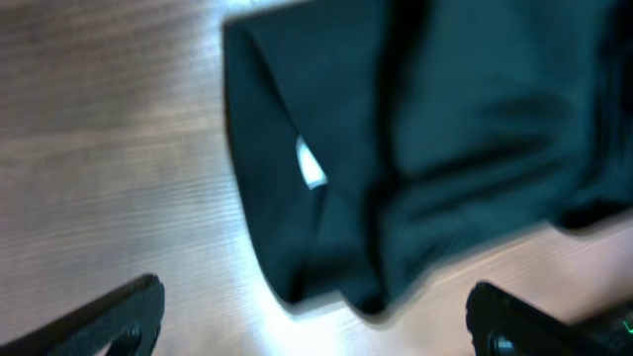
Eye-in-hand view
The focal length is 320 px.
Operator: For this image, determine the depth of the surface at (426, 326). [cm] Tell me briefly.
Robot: From the viewpoint of this photo, the surface at (426, 326) is 32.3 cm away.
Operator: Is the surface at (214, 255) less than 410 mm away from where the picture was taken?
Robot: yes
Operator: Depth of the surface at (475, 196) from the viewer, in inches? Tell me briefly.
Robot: The range from the camera to the surface at (475, 196) is 7.5 in.
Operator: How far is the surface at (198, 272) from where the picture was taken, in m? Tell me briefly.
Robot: From where the picture was taken, the surface at (198, 272) is about 0.201 m away.
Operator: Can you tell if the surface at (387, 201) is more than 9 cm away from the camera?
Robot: yes
